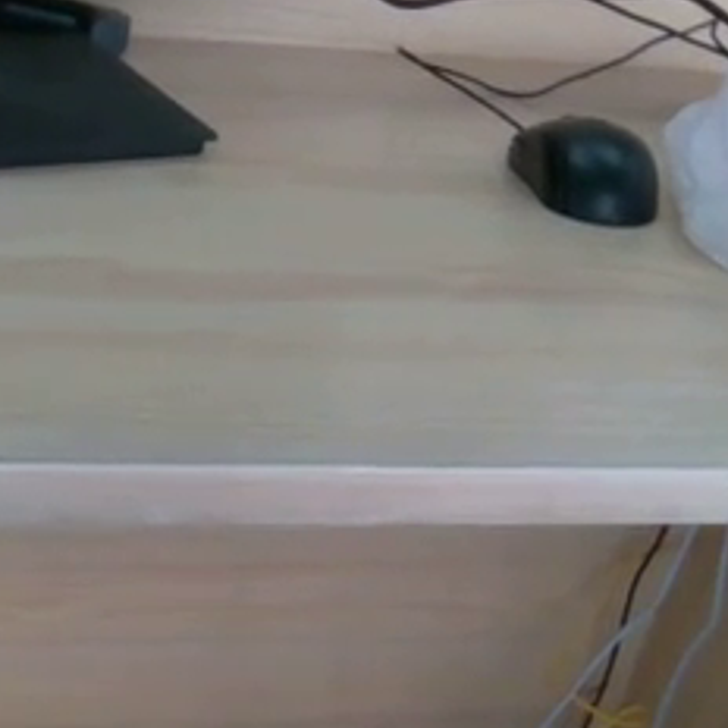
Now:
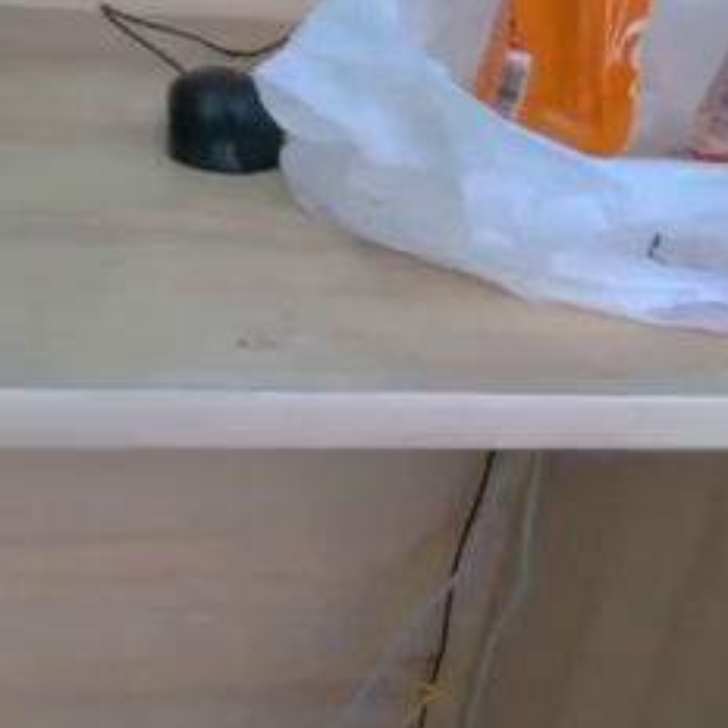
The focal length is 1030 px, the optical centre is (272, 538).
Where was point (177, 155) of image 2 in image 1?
[555, 206]
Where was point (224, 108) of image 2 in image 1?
[596, 157]
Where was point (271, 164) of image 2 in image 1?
[652, 217]
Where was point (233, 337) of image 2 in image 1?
out of view
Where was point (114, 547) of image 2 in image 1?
[297, 579]
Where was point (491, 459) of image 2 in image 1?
hidden
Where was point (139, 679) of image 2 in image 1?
[303, 709]
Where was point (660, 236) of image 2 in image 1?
out of view
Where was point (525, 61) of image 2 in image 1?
out of view
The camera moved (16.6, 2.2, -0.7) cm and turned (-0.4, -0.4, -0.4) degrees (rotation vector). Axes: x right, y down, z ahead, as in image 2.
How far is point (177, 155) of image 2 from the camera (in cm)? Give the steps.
Same point in image 1: (555, 206)
Lens distortion: small
Without the rotation = (555, 206) rotated by (0.4, 0.4, 0.4) degrees = (566, 199)
Shift in x = 566 - 177 = 389 px
Pixels from centre = 566 - 272 = 294 px
Depth = (focal length * move right - pixels from centre * move ahead) / shift = (1030 * 16.6 - 294 * (-0.7)) / 389 = (17098 - (-205.8)) / 389 = 17303.8 / 389 = 44.5 cm
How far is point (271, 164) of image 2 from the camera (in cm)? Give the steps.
Same point in image 1: (652, 217)
Lens distortion: small
Without the rotation = (652, 217) rotated by (0.4, 0.4, 0.4) degrees = (663, 211)
Shift in x = 663 - 271 = 392 px
Pixels from centre = 663 - 272 = 391 px
Depth = (focal length * move right - pixels from centre * move ahead) / shift = (1030 * 16.6 - 391 * (-0.7)) / 392 = (17098 - (-273.7)) / 392 = 17371.7 / 392 = 44.3 cm
